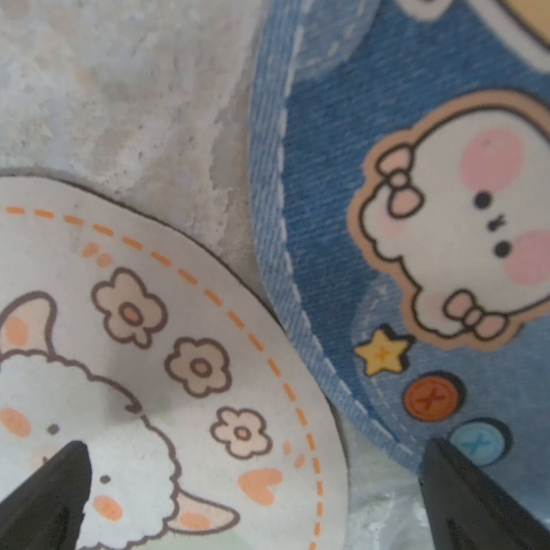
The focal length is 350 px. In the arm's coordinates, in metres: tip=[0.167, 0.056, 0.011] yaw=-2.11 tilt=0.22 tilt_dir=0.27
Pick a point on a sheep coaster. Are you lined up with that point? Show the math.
Sheep coaster: pixel (40, 330)
Spot straight below the gripper: (262, 440)
Error right in the picture ≈ -0.063 m
Error up in the picture ≈ 0.027 m
Picture right, in the arm's axes = (cos(yaw), sin(yaw)) = (cos(-2.11), sin(-2.11)) = (-0.513, -0.858)
Picture up, in the arm's axes = (-sin(yaw), cos(yaw)) = (0.858, -0.513)
Move = error right · picture right + error up · picture up = -0.063 · (-0.513, -0.858) + 0.027 · (0.858, -0.513) = (0.055, 0.040) m
Target = tip + move = (0.167, 0.056) + (0.055, 0.040) = (0.222, 0.096) m
Distance to move = √(0.055² + 0.040²) = 0.068 m
Lined up (within 0.02 m)? 0.068 ≥ 0.02, so no
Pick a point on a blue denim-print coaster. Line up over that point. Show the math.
Blue denim-print coaster: pixel (527, 196)
Spot straight below the gripper: (262, 440)
Error right in the picture ≈ 0.053 m
Error up in the picture ≈ 0.065 m
Picture right, in the arm's axes = (cos(yaw), sin(yaw)) = (cos(-2.11), sin(-2.11)) = (-0.513, -0.858)
Picture up, in the arm's axes = (-sin(yaw), cos(yaw)) = (0.858, -0.513)
Move = error right · picture right + error up · picture up = 0.053 · (-0.513, -0.858) + 0.065 · (0.858, -0.513) = (0.029, -0.079) m
Target = tip + move = (0.167, 0.056) + (0.029, -0.079) = (0.196, -0.023) m
Distance to move = √(0.029² + (-0.079)²) = 0.084 m
Lined up before moving (within 0.02 m)? 0.084 ≥ 0.02, so no
